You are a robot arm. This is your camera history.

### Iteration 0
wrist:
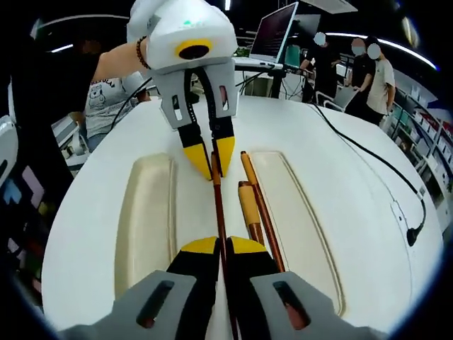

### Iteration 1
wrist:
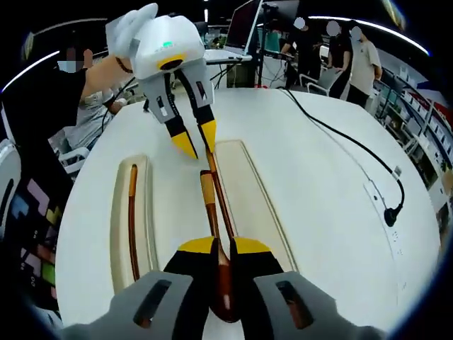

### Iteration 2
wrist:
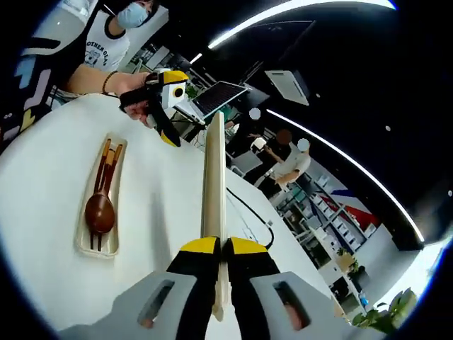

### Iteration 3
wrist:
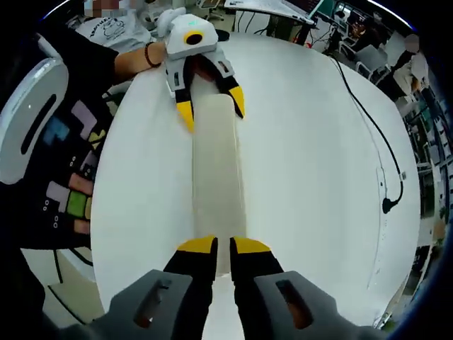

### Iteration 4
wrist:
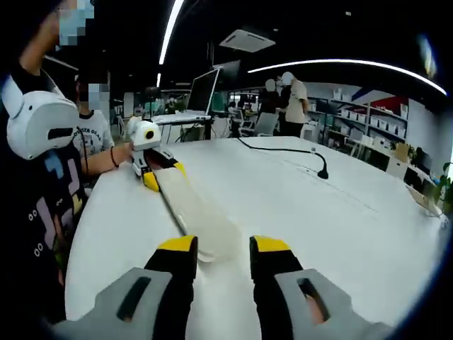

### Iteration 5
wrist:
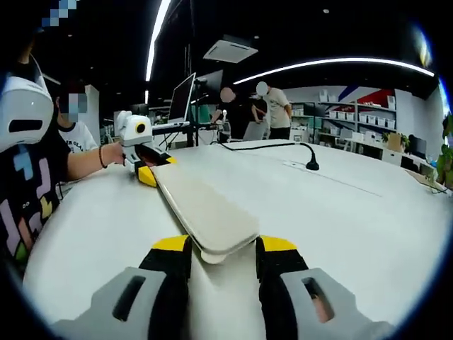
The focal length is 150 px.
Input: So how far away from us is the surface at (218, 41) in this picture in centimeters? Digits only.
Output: 211.0
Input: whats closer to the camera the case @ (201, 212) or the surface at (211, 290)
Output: surface at (211, 290)
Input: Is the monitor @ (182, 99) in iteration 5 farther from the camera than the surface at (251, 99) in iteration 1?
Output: Yes
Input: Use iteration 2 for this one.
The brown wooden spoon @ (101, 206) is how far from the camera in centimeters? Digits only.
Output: 12.4
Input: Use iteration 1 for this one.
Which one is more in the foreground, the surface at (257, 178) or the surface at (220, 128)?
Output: surface at (257, 178)
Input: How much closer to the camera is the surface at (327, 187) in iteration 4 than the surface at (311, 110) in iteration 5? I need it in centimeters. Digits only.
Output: 276.6
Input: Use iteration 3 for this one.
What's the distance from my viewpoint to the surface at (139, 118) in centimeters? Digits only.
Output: 22.3
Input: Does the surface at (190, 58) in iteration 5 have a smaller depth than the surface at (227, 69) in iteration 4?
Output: Yes
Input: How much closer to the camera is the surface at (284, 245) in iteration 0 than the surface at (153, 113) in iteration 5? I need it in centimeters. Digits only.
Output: 497.7
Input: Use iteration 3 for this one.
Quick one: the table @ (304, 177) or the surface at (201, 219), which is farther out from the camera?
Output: table @ (304, 177)
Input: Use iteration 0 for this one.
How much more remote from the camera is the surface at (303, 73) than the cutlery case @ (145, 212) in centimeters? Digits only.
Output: 129.4
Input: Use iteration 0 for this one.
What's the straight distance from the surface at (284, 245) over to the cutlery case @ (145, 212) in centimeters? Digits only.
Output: 14.5
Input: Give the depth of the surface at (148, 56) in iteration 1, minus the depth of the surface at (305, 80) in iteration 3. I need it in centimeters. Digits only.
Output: -18.1
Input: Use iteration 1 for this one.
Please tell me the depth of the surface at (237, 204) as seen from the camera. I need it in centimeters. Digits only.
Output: 17.8
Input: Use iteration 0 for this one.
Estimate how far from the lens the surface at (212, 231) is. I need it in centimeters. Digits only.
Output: 13.2
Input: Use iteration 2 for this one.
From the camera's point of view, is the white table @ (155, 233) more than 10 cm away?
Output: Yes
